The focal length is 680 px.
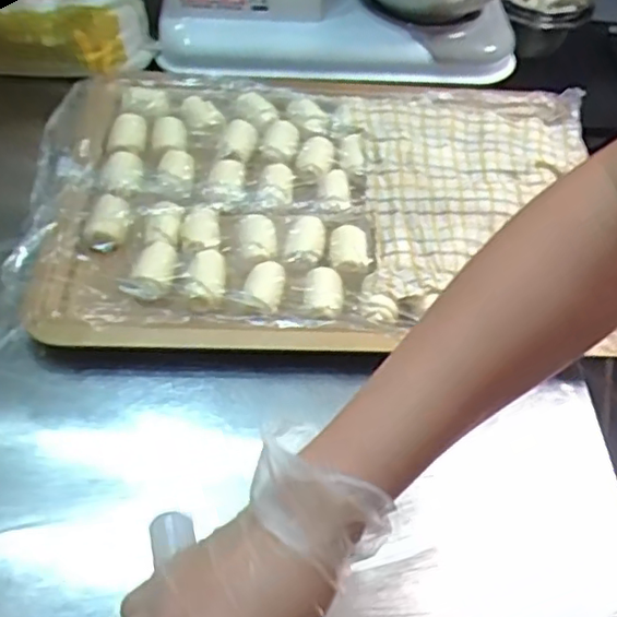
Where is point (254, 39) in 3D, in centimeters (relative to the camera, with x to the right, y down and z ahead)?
(-5.7, -28.7, 73.0)

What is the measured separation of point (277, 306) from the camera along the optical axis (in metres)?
0.514

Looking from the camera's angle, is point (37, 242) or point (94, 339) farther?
point (37, 242)

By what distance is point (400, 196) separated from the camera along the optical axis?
1.939ft

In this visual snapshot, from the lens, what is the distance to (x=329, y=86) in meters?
0.728

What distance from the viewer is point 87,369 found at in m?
0.502

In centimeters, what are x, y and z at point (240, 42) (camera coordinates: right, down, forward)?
(-7.3, -28.6, 73.4)

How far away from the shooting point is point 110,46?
738 mm

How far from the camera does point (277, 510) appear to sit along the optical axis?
0.302 m

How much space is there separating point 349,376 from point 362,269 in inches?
3.67

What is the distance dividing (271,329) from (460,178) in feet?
0.788

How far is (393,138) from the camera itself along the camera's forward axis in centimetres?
64.6

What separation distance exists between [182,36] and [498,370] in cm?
57.3

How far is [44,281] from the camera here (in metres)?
0.529

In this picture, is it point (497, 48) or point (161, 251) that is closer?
point (161, 251)

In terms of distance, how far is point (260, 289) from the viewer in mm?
515

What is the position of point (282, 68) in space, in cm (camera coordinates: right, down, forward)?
(-2.8, -26.1, 74.2)

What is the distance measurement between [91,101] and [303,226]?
29.6 centimetres

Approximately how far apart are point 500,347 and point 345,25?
542 millimetres

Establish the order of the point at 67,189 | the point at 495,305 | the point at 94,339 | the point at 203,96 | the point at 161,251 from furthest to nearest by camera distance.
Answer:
1. the point at 203,96
2. the point at 67,189
3. the point at 161,251
4. the point at 94,339
5. the point at 495,305

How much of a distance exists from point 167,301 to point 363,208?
0.614 feet

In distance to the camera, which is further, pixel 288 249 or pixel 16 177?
pixel 16 177

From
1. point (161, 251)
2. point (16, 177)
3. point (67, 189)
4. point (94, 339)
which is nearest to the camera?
point (94, 339)
